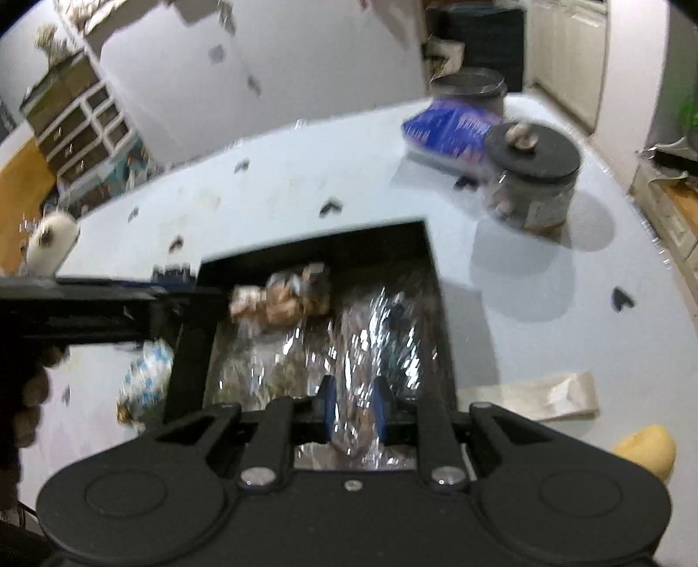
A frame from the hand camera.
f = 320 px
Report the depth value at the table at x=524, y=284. approximately 26.1 centimetres
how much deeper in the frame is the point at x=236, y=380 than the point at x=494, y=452 approximately 18.1 centimetres
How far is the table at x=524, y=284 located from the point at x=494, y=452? approximately 23.7 centimetres
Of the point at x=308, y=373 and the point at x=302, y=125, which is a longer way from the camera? the point at x=302, y=125
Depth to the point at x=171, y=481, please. approximately 4.7 centimetres
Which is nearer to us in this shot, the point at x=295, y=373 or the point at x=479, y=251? the point at x=295, y=373
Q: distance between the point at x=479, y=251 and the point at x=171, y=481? approximately 29.8 centimetres
